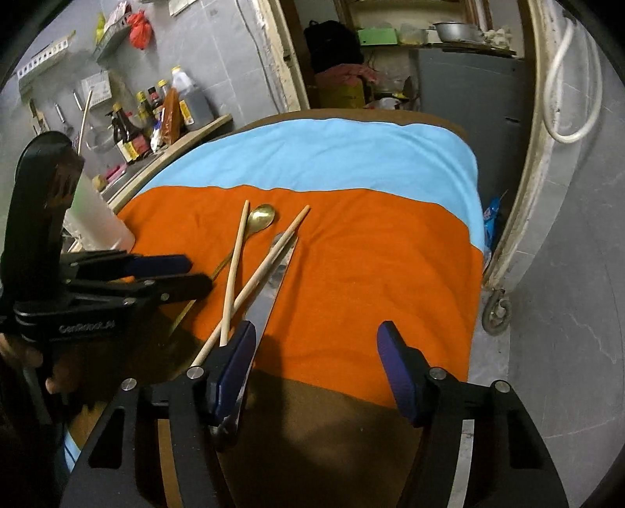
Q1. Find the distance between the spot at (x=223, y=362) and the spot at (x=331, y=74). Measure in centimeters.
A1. approximately 162.9cm

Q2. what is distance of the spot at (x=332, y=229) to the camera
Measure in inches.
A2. approximately 7.0in

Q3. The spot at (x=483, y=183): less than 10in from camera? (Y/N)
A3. N

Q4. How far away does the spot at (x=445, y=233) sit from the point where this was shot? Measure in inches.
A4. approximately 6.3in

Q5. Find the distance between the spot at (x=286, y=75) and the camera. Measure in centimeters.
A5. approximately 51.6cm

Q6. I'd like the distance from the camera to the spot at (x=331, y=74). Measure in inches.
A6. approximately 45.5in

